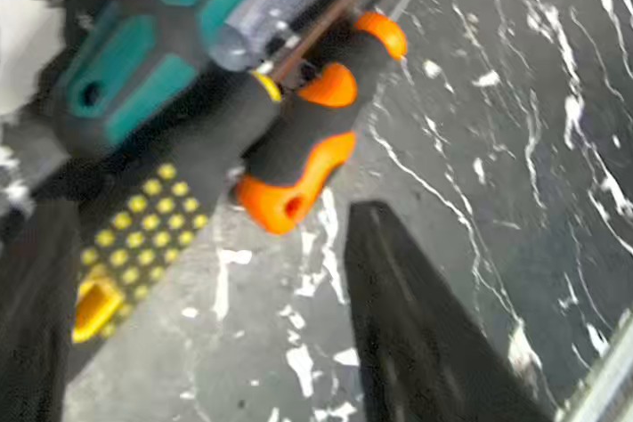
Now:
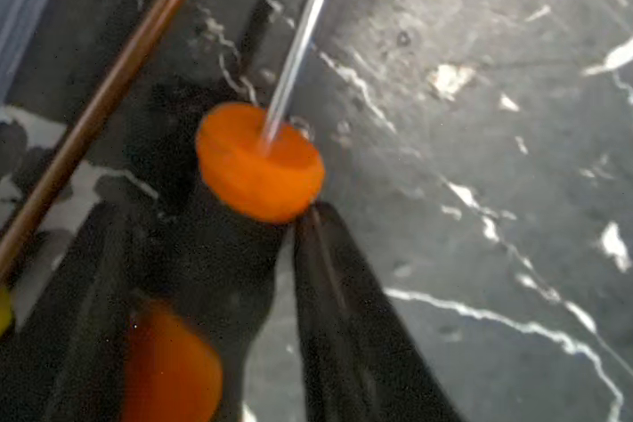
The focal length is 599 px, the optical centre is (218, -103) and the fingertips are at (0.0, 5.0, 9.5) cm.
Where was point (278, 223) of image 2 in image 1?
[390, 52]
